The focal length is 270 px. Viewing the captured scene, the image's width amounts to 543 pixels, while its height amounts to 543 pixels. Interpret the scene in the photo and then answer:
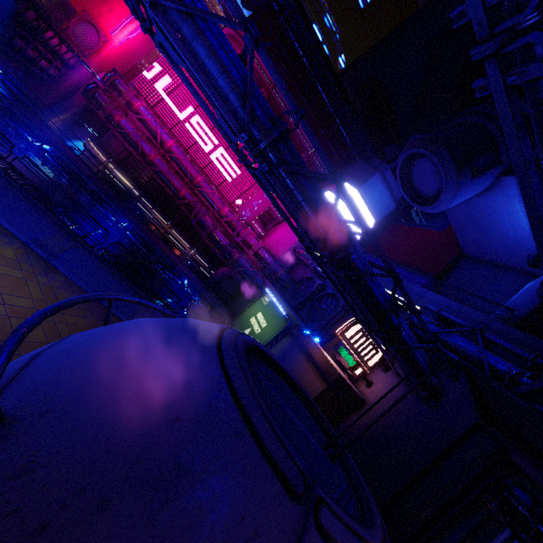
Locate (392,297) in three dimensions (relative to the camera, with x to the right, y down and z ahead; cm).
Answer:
(526, 113, 1182)

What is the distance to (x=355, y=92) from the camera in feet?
229

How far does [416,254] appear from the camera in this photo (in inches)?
1316

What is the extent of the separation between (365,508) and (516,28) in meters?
7.32

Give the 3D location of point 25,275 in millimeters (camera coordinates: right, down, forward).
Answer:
(-8319, 129, 9195)

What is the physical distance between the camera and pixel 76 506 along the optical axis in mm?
2084

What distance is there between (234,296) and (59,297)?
25586 mm

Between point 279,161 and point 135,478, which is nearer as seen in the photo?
point 135,478

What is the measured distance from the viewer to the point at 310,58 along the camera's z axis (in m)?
41.8

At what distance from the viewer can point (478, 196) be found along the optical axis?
22500 millimetres

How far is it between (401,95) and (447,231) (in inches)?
1751

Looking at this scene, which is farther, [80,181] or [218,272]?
[218,272]

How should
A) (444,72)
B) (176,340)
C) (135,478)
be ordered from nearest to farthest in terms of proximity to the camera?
1. (135,478)
2. (176,340)
3. (444,72)

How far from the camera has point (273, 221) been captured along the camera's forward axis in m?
42.1

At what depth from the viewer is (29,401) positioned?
278cm

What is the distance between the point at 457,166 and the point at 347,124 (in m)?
33.9

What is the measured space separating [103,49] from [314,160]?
105 ft

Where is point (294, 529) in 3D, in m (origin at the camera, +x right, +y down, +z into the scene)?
(0.21, 2.35, 2.47)

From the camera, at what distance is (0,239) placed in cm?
938

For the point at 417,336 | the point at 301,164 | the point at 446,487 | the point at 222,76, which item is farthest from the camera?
the point at 417,336

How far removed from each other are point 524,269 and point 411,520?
22.7 metres

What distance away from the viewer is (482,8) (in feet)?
12.0

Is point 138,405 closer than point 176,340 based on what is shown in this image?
Yes
